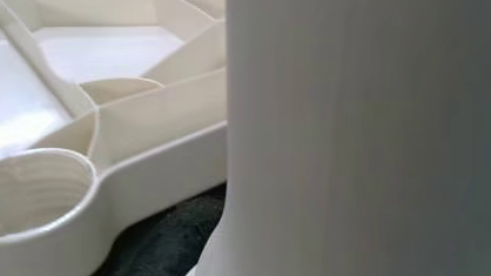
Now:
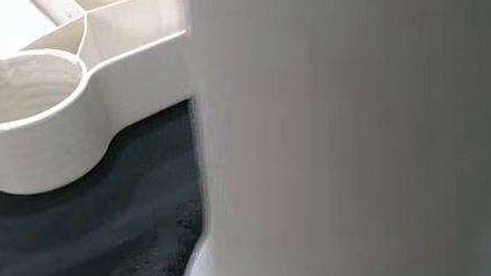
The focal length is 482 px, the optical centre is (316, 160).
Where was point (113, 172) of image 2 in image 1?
hidden
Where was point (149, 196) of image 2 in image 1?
out of view
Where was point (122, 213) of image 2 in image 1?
out of view
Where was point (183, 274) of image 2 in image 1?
on the gripper
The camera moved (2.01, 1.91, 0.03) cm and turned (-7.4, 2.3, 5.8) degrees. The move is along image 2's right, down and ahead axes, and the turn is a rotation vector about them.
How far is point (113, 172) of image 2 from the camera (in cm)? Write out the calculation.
Same point in image 1: hidden, so can't triangulate
Estimated depth ≈ 20.5 cm
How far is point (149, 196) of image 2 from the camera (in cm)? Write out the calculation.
Same point in image 1: out of view, so can't triangulate
Estimated depth ≈ 19.4 cm
